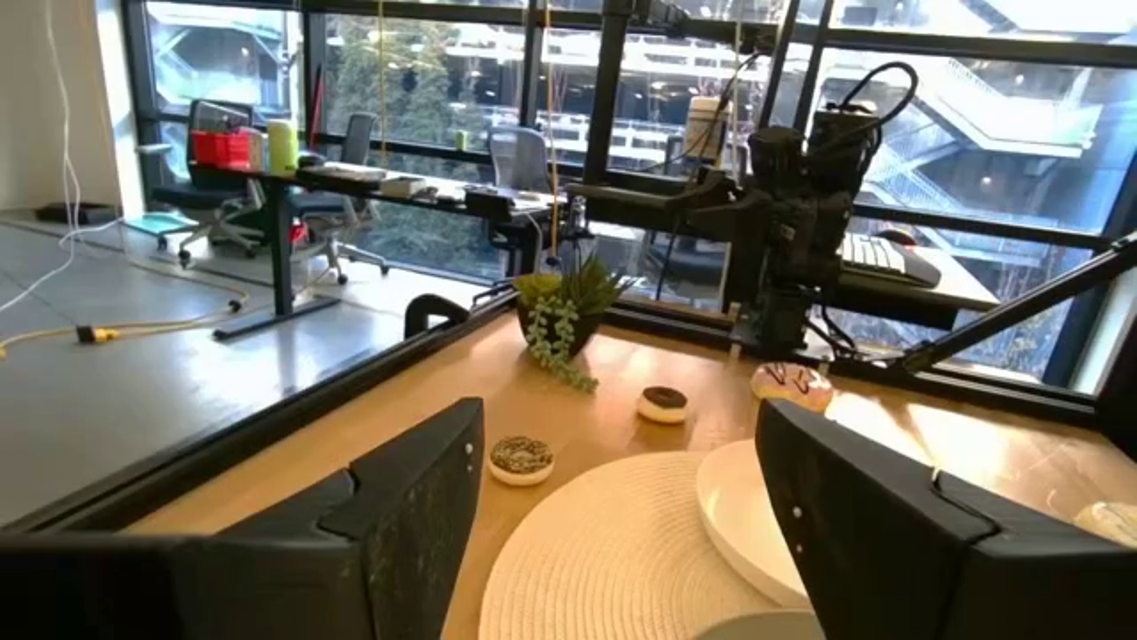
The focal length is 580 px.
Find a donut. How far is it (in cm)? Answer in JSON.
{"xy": [661, 406], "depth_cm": 54.8}
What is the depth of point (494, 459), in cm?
42.9
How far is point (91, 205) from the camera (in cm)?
429.8
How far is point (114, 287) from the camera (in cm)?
330.5
